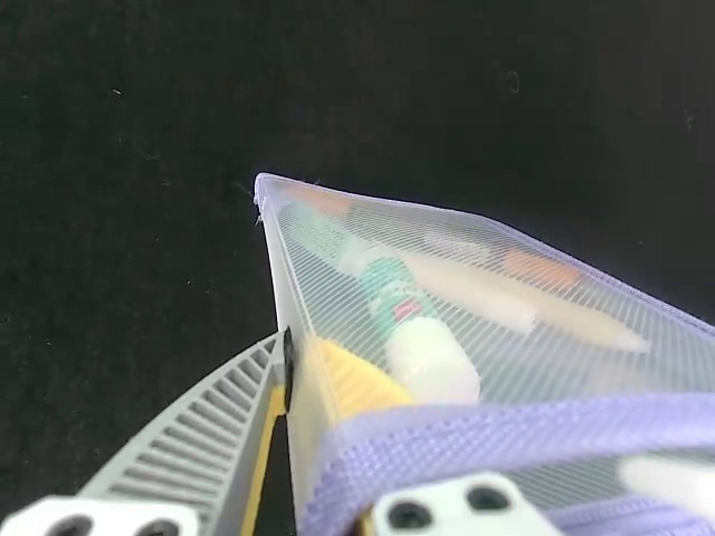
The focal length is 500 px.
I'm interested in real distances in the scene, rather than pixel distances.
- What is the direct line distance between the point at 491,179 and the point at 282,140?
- Roughly 14.6 centimeters
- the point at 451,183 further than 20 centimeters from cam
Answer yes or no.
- Yes
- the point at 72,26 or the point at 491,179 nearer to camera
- The point at 72,26
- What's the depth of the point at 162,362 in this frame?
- Roughly 28.9 centimeters
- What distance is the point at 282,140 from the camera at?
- Roughly 31.8 centimeters
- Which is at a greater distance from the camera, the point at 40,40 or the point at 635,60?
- The point at 635,60
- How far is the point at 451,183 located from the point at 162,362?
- Roughly 21.6 centimeters
